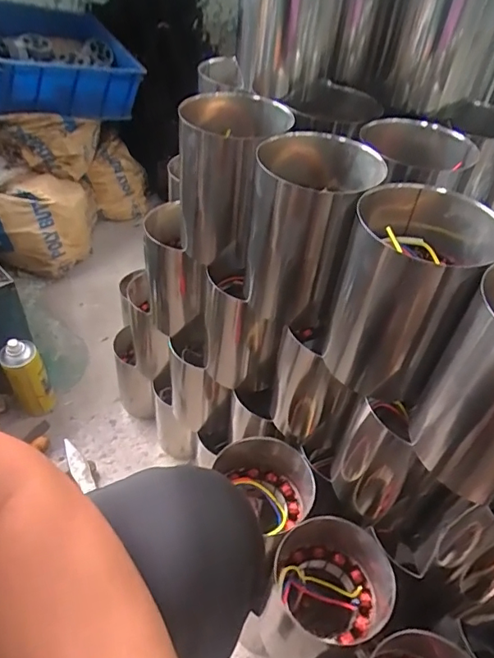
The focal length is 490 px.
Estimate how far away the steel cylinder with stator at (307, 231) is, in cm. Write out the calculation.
Edges: (347, 138), (257, 319)
Actual size ≈ 22.1 cm
Size in the image = sqrt((347 - 257)^2 + (319 - 138)^2) = 202 px
Distance from the camera = focal length * actual size / size in the image = 490 * 22.1 / 202 = 53.6 cm
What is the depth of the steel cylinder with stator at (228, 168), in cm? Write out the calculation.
Edges: (235, 92), (239, 257)
Actual size ≈ 19.9 cm
Size in the image = sqrt((239 - 235)^2 + (257 - 92)^2) = 165 px
Distance from the camera = focal length * actual size / size in the image = 490 * 19.9 / 165 = 59.1 cm
